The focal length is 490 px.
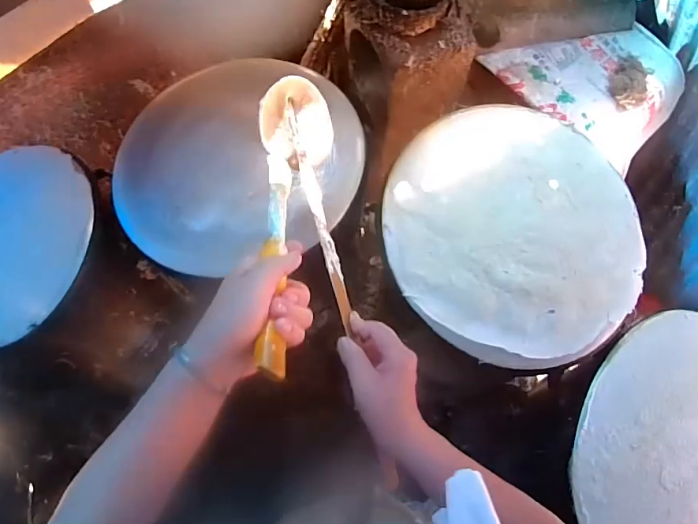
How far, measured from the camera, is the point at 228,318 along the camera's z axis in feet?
1.12

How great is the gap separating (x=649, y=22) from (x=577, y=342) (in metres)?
0.86

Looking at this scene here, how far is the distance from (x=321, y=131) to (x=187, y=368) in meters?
0.31

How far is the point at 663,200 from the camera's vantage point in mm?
1133

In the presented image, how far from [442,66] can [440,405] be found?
2.257 feet

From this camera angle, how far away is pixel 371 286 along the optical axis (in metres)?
1.08

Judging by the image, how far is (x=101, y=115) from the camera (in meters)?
0.91

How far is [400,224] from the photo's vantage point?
0.61 meters

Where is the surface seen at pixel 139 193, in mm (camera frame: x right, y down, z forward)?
(-299, -98, 647)

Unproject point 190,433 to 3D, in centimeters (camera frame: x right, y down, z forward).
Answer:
(-11.1, 12.9, 33.0)

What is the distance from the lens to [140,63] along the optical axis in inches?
33.42

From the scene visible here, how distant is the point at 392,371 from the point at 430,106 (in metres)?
0.62

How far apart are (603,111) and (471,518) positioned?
0.79m

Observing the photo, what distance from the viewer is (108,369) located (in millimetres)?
771

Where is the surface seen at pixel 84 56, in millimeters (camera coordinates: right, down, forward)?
(-492, -393, 764)

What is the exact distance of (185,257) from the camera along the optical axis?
0.61 meters

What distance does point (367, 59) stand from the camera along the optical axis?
0.96 meters
